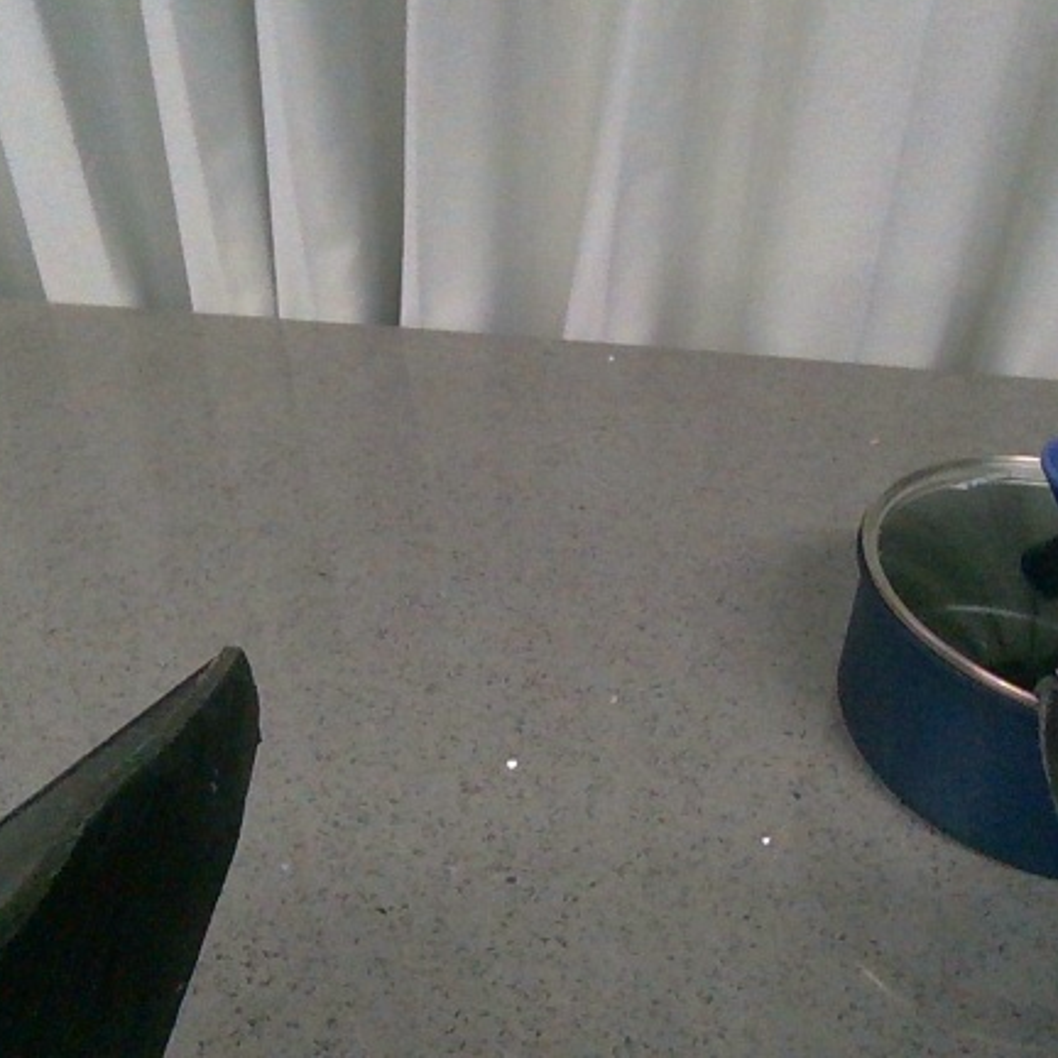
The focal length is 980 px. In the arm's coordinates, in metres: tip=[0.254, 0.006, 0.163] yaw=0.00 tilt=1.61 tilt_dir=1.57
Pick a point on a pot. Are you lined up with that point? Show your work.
Pot: at (968, 728)
Spot straight below the gripper: below the image
Gap right in the image ≈ 0.142 m
Gap up in the image ≈ 0.180 m
Image right, in the arm's axes = (cos(yaw), sin(yaw)) = (cos(0.00), sin(0.00)) = (1.000, 0.000)
Image up, in the arm's axes = (-sin(yaw), cos(yaw)) = (0.000, 1.000)
Move = gap right · image right + gap up · image up = 0.142 · (1.000, 0.000) + 0.180 · (0.000, 1.000) = (0.142, 0.180) m
Target = tip + move = (0.254, 0.006) + (0.142, 0.180) = (0.396, 0.186) m
Length of the move = √(0.142² + 0.180²) = 0.229 m
Lined up (within 0.02 m)? 0.229 ≥ 0.02, so no
